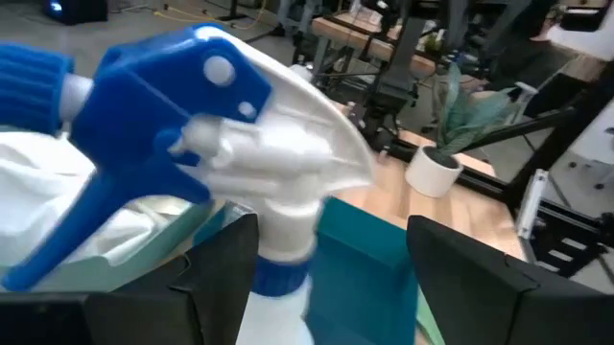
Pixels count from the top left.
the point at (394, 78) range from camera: 26.7 inches.
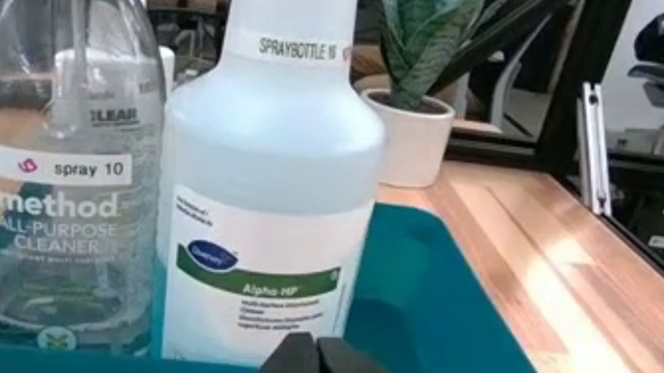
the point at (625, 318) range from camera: 19.2 inches.
